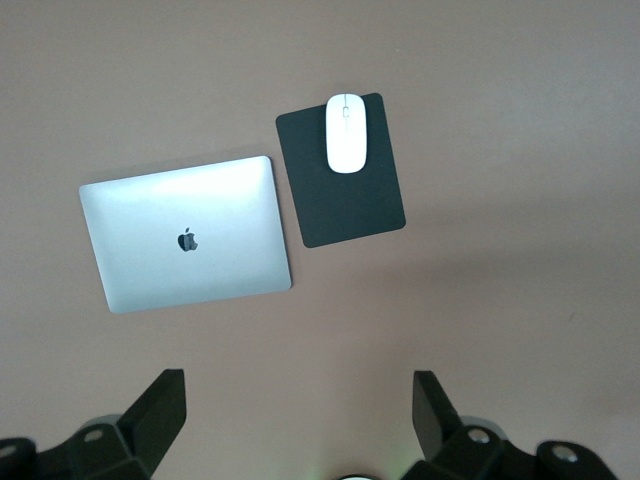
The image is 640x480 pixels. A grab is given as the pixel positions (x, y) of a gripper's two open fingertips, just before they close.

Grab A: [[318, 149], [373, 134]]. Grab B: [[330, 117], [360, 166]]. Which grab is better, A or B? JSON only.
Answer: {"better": "A", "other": "too_narrow"}

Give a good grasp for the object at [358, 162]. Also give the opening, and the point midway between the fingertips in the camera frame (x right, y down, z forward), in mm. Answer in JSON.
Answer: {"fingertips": [[320, 135], [371, 134]], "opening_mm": 77, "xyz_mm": [34, -165, 582]}

